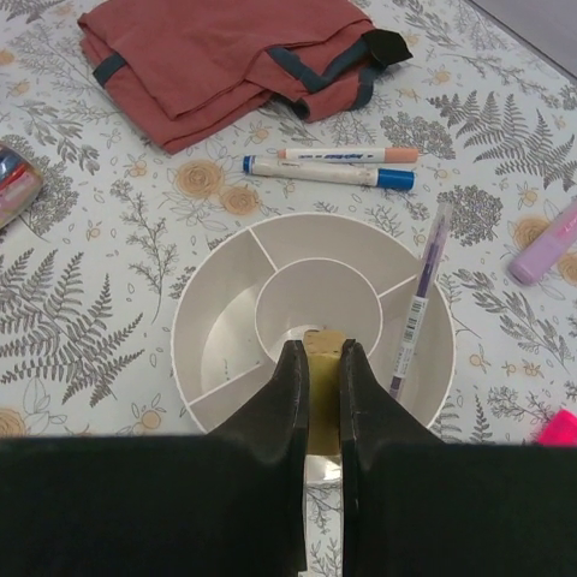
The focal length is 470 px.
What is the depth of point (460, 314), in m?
0.36
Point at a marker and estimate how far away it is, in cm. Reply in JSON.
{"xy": [255, 165], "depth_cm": 38.9}
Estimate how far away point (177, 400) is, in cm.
31.9
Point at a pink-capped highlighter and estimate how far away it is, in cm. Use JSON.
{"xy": [541, 255], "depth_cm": 37.0}
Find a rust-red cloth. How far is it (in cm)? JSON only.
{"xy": [196, 66], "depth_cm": 41.6}
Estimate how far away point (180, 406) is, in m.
0.32
